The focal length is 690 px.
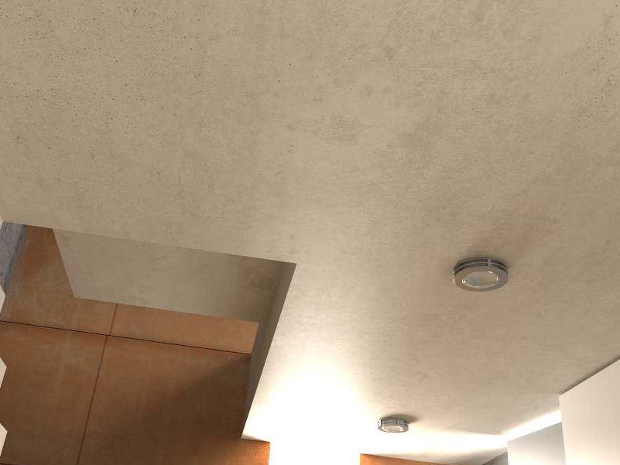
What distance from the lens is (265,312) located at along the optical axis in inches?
136

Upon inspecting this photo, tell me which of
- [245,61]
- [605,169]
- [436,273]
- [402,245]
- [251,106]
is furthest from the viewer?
[436,273]

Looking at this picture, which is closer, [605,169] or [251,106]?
[251,106]

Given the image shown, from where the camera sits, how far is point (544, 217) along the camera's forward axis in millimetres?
2015

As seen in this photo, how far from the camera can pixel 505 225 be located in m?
2.07

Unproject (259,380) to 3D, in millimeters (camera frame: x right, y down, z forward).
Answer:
(-255, 748, 3448)

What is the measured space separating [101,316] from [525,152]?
3778 millimetres

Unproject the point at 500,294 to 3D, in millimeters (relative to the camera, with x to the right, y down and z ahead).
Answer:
(669, 219, 2448)

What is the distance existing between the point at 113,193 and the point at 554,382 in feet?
7.13

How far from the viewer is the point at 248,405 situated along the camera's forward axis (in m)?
4.10

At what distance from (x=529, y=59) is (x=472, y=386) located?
2114 mm

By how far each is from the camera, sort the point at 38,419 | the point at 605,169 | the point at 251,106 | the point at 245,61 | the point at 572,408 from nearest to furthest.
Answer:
the point at 245,61 < the point at 251,106 < the point at 605,169 < the point at 572,408 < the point at 38,419

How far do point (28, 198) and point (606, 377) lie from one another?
236cm

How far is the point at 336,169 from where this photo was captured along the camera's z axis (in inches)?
74.3

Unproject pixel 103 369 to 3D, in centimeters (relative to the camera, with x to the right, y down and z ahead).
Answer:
(-140, 93, 456)

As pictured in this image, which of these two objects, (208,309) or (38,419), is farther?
(38,419)

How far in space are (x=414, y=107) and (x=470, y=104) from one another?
0.13 m

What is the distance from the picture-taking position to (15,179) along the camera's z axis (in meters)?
2.04

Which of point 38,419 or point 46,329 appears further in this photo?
point 46,329

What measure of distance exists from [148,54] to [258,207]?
0.65 m

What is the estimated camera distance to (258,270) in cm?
307

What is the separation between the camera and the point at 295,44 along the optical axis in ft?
4.94

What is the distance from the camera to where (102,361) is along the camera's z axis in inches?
180
